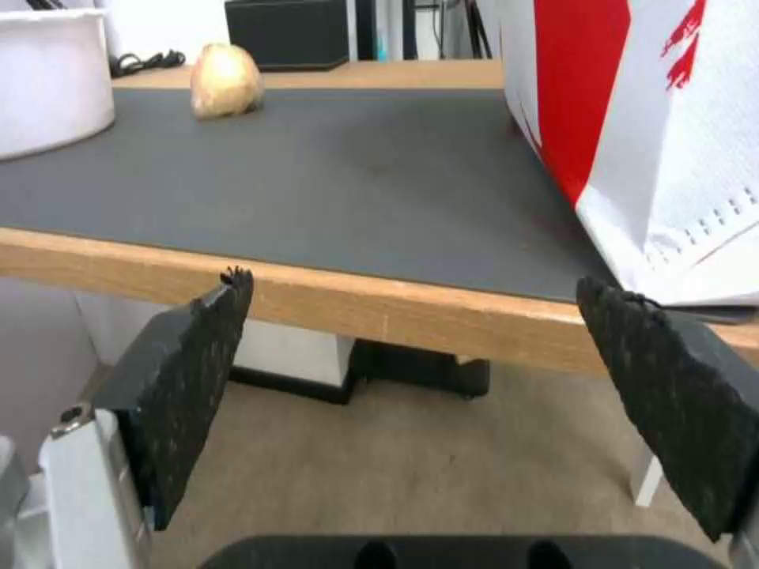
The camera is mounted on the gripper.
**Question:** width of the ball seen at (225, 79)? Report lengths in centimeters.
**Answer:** To grasp the ball seen at (225, 79), the gripper must open about 8.3 cm.

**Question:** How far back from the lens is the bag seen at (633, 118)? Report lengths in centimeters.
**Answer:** In this image, the depth of the bag seen at (633, 118) is roughly 16.2 cm.

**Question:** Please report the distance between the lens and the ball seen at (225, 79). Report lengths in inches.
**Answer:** Relative to the camera, the ball seen at (225, 79) sits at a depth of 17.6 in.

